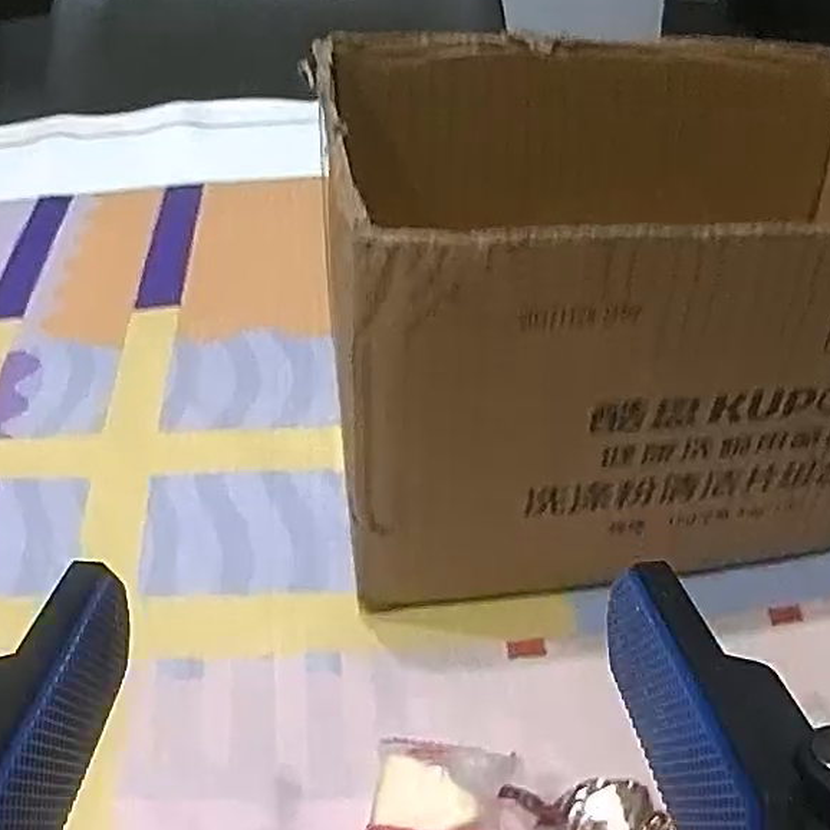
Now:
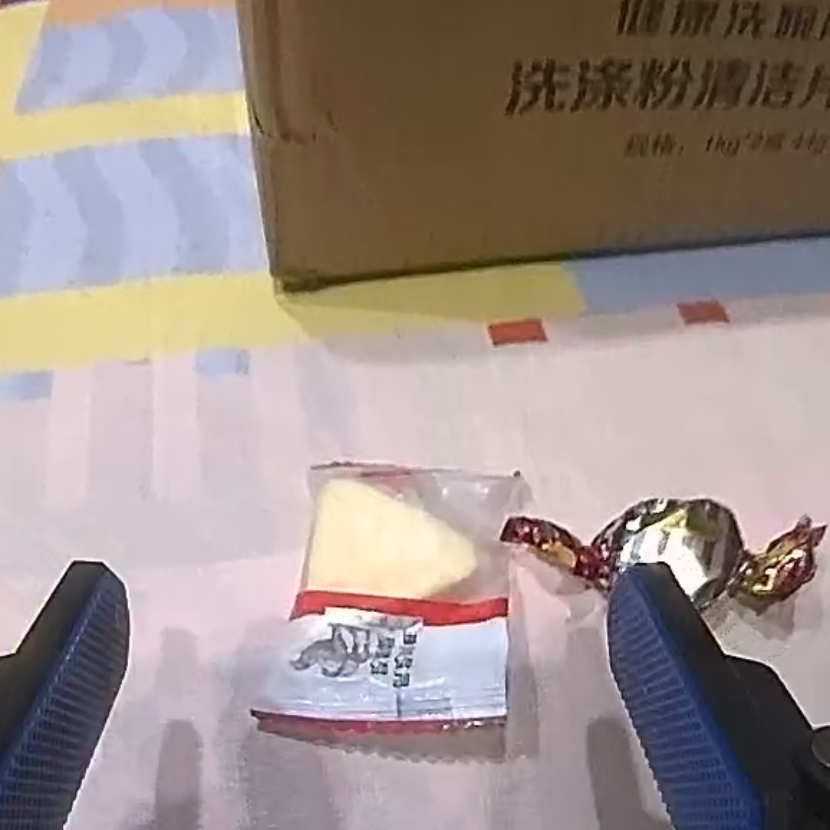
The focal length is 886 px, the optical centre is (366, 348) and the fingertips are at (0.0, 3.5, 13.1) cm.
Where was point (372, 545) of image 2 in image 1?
[416, 797]
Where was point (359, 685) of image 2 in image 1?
out of view
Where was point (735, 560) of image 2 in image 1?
[647, 817]
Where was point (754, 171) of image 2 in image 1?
[709, 531]
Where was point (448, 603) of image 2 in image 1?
out of view
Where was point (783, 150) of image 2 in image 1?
[730, 518]
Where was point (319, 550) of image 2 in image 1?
[382, 798]
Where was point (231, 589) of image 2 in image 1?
[325, 820]
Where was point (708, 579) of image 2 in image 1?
[628, 829]
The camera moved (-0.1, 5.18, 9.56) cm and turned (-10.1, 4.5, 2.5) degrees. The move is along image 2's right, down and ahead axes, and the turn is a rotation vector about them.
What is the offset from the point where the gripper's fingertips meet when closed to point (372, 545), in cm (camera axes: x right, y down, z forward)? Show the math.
Same point in image 1: (416, 797)
Lens distortion: too large to triangulate
Depth by eye ≈ 16.0 cm
Right of the camera = (x − centre x) × depth ÷ focal length = (372 − 366) × 16.0 ÷ 886 = 0.1 cm
Down from the camera = (y − centre y) × depth ÷ focal length = (545 − 348) × 16.0 ÷ 886 = 3.6 cm
Offset = (right, down, depth) − fingertips = (0.1, 3.6, 16.0) − (0.0, 3.5, 13.1) = (0.1, 0.1, 2.9) cm
Between the fingers? no
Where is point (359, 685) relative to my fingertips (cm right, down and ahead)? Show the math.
Same point in image 1: out of view, so can't triangulate
Depth by eye ≈ 14.2 cm
Right of the camera ≈ -0.1 cm
Down from the camera ≈ 5.7 cm
Offset = (right, down, depth) − fingertips = (-0.1, 5.7, 14.2) − (0.0, 3.5, 13.1) = (-0.1, 2.2, 1.1) cm
Between the fingers? no
